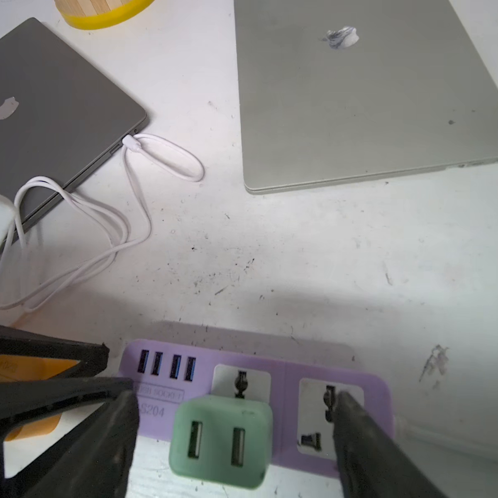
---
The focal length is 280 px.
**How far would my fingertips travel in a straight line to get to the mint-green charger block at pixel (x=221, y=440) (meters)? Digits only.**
0.034

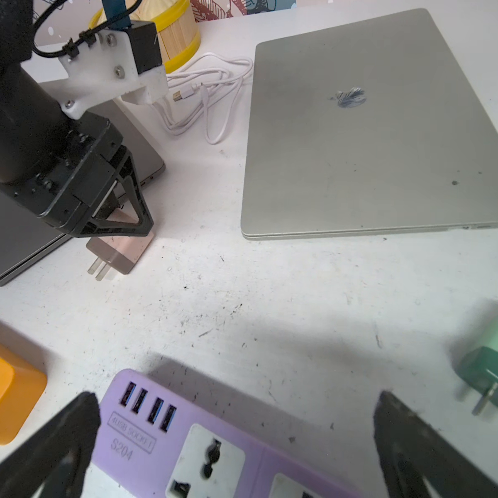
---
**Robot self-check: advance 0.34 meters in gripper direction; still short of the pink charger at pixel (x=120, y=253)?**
no

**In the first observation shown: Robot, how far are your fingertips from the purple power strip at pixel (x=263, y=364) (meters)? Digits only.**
0.071

